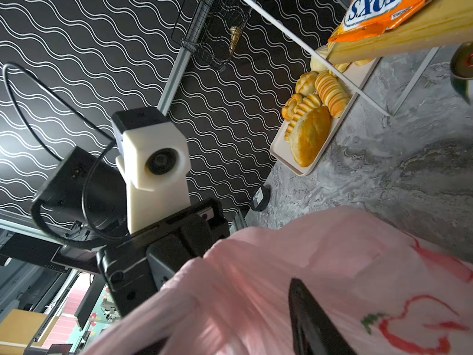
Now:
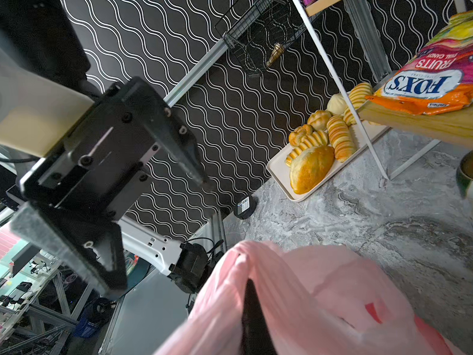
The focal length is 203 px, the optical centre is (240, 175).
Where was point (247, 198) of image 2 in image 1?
[259, 190]
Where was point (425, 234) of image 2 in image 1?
[445, 159]
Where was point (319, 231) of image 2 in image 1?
[334, 196]
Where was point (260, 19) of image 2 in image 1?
[213, 11]
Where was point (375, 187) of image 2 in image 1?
[379, 129]
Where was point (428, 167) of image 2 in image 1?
[431, 85]
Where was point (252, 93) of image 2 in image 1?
[231, 86]
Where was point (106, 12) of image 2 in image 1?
[73, 70]
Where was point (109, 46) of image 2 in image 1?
[86, 99]
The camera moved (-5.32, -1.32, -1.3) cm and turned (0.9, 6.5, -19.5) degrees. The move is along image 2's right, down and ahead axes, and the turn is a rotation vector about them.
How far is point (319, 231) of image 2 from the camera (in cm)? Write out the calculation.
Same point in image 1: (334, 196)
Lens distortion: small
With the camera's turn undone = (334, 196) rotated by (-0.9, -6.5, 19.5) degrees = (296, 223)
Disparity in x = 296 - 319 = -23 px
Pixels from centre = 296 - 240 = 56 px
Depth = (focal length * move right - pixels from centre * move ahead) / disparity = (203 * (-5.32) - 56 * (-1.3)) / (-23) = (-1079.96 - (-72.8)) / (-23) = -1007.16 / (-23) = 43.8 cm
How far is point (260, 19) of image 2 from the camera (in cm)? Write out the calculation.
Same point in image 1: (213, 11)
Lens distortion: small, but non-square pixels can throw off triangulation
Depth by eye: about 57.8 cm
